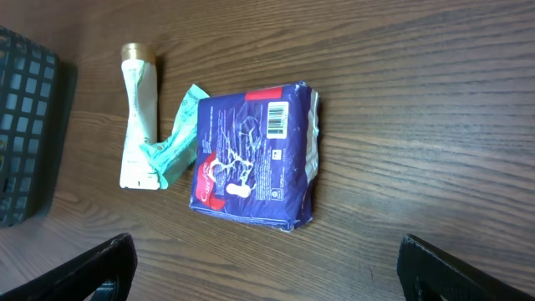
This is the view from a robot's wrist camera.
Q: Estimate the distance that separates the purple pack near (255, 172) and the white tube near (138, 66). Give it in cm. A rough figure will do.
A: 26
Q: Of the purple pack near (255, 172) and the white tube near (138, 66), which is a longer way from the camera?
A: white tube
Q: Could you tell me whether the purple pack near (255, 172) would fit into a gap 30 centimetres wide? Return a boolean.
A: true
